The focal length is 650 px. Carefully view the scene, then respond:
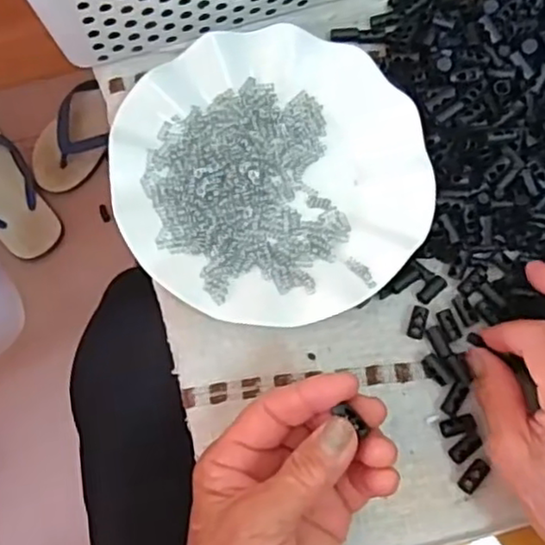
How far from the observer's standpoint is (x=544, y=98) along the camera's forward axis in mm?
396

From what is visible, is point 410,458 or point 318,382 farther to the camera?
point 410,458

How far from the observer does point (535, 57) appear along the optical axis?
15.00 inches

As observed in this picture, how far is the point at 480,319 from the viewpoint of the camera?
0.380 metres

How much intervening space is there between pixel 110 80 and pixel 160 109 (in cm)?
4.9

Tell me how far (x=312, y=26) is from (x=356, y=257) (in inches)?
6.44

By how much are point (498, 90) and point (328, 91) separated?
0.337 ft

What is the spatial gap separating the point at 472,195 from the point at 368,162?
6.5cm

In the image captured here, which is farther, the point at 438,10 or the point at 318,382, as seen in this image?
the point at 438,10

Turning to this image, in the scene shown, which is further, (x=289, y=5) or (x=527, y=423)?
(x=289, y=5)

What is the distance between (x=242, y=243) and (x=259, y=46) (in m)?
0.130

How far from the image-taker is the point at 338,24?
42.6 centimetres

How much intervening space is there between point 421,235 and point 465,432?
111 millimetres

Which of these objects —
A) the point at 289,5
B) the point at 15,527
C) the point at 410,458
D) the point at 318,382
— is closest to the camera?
the point at 318,382

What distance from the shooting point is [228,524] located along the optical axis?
300mm

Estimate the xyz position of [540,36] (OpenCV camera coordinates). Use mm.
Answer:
(160, -141, 380)

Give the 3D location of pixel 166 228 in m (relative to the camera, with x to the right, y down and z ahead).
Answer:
(-0.062, -0.026, 0.376)

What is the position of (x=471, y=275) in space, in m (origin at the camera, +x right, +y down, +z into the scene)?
(0.118, 0.001, 0.388)

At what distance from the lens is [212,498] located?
0.313 meters

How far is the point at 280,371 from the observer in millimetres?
376

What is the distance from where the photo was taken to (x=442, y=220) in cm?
38.0

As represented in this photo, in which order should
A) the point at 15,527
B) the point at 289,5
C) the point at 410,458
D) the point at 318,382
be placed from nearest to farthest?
the point at 318,382 → the point at 410,458 → the point at 289,5 → the point at 15,527

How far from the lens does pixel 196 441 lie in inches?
14.54
